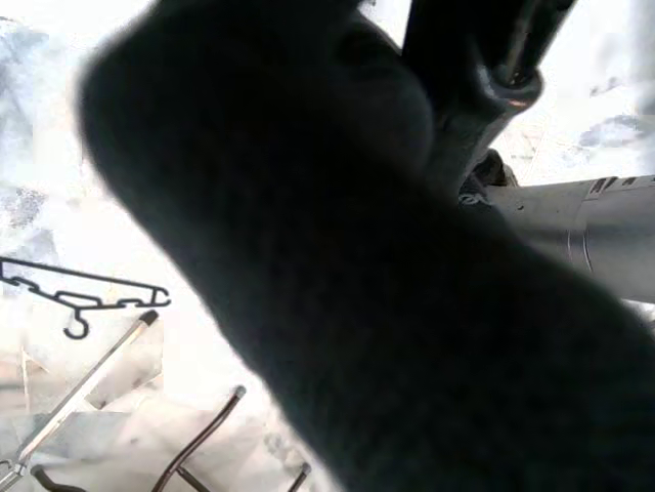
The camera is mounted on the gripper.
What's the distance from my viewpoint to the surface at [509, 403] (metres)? 0.068
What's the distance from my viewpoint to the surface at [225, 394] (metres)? 1.068
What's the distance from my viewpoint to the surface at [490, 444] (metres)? 0.068
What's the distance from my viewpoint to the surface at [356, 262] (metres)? 0.077
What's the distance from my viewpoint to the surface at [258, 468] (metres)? 1.234
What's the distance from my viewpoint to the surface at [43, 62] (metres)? 0.664
